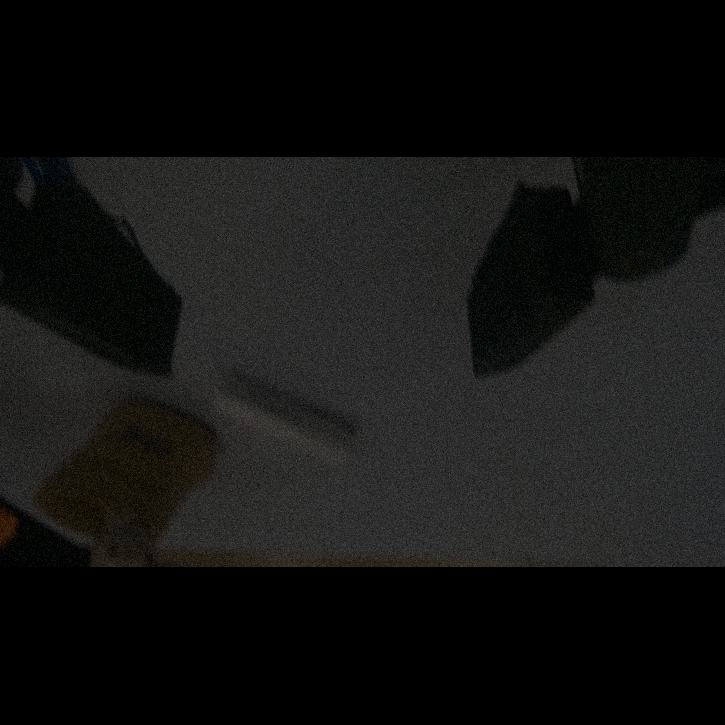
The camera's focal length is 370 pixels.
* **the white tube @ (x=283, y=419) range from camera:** 22.6 cm
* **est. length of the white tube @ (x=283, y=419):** 8.8 cm
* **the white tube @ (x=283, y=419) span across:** 2.6 cm
